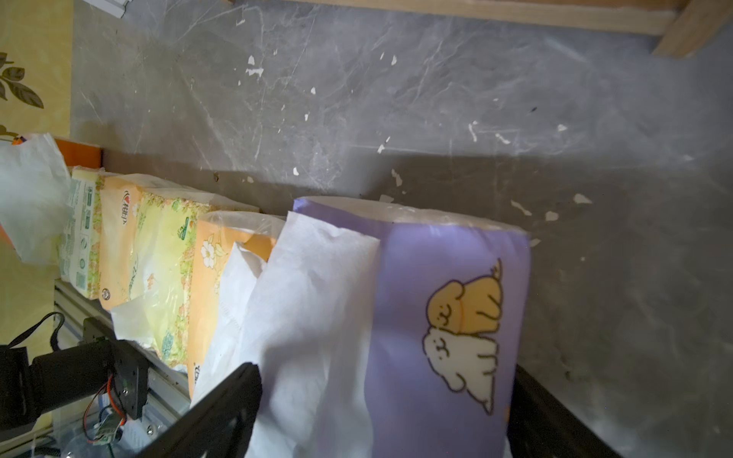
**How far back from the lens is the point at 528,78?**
0.123 m

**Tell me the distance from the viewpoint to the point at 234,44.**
0.233 m

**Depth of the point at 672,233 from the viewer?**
0.100 m

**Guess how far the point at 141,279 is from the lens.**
0.194 m

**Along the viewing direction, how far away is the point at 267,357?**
0.089 m

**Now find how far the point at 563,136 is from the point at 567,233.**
0.041 m

